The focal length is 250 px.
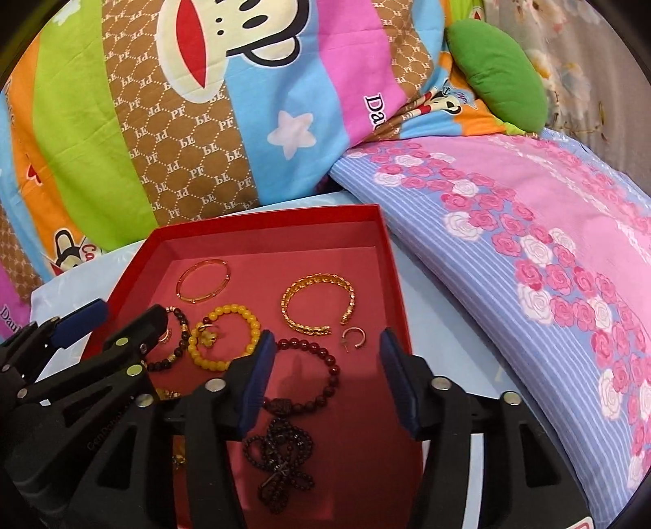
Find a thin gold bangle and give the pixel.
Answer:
(203,280)

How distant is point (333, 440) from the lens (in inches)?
5.02

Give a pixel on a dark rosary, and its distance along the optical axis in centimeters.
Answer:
(281, 455), 11.5 centimeters

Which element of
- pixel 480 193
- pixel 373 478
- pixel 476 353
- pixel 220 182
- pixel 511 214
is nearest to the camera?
pixel 373 478

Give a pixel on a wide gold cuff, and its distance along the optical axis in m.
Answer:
(317, 305), 0.199 m

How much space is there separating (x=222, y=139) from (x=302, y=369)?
0.820ft

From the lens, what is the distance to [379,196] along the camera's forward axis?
0.787 feet

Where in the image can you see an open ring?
[352,337]

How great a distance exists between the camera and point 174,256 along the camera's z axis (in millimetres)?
254

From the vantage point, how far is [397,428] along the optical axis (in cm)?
12.8

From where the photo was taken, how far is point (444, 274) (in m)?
0.178

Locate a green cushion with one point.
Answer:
[496, 73]

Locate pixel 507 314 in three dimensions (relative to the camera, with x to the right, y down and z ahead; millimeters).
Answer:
(119, 27, 134)

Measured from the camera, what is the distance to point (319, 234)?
0.760 feet

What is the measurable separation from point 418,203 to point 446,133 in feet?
0.816

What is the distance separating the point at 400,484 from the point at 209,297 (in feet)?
0.698

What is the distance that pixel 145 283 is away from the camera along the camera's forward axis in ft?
0.693

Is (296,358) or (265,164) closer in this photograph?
(296,358)

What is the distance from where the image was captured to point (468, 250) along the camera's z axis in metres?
0.175

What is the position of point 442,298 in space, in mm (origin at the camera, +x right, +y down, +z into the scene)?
(94, 20, 190)

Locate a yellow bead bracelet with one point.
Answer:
(229, 337)

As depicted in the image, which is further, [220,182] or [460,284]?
[220,182]

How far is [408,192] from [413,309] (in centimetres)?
12.1
